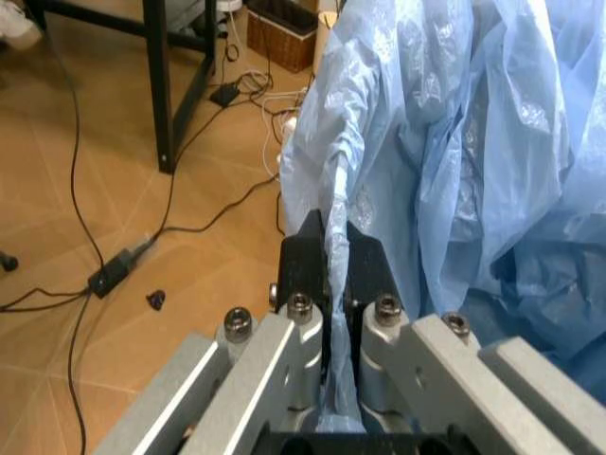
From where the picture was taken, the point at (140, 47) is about 1.72 metres away.
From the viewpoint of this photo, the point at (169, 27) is 1.75 metres away.
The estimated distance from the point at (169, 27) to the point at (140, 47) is 0.19 metres.
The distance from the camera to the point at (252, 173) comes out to 1.33 metres.
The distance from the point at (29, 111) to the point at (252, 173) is 0.93 metres.
